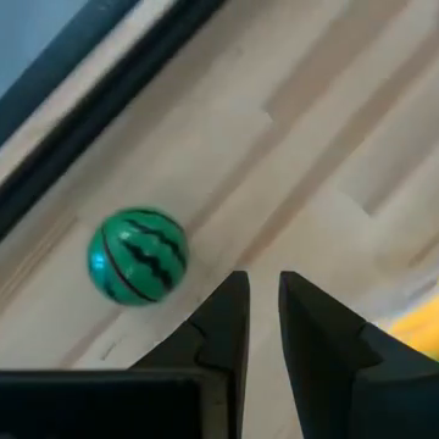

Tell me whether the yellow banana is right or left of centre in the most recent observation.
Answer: Right
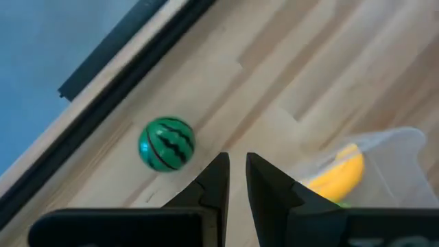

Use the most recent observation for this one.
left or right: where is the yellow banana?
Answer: Right
